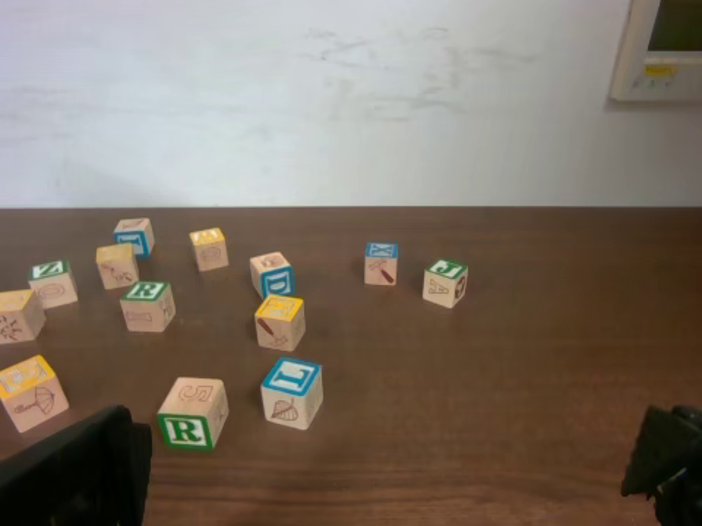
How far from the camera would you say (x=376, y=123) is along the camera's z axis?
57.9 centimetres

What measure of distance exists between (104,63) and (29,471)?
0.591 m

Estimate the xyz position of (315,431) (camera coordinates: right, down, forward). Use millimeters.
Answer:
(-23, 109, 308)

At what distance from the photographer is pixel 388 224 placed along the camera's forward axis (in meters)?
0.586

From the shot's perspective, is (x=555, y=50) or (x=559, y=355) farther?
(x=555, y=50)

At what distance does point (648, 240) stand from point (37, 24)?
73.2 cm

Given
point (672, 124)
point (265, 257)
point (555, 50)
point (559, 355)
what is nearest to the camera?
point (559, 355)

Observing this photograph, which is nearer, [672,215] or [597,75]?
[597,75]

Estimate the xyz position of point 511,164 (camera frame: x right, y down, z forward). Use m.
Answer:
(0.208, -0.128, 0.606)

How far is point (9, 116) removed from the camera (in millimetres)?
573

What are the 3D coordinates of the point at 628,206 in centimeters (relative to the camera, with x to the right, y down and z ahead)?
(38.4, -7.8, 63.8)

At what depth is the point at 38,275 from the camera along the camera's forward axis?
423 millimetres

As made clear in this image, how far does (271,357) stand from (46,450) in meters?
0.308

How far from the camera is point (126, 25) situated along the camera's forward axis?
52.4 centimetres

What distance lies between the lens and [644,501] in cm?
8.3

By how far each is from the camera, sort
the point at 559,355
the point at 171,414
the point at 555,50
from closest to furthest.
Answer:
1. the point at 171,414
2. the point at 559,355
3. the point at 555,50

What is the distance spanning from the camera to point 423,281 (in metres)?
0.468

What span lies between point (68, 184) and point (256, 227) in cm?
25.6

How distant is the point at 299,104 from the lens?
568 mm

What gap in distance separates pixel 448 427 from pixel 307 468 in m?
0.094

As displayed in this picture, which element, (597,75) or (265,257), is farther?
(597,75)

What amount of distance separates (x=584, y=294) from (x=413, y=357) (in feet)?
0.644

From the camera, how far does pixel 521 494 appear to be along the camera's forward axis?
266 mm
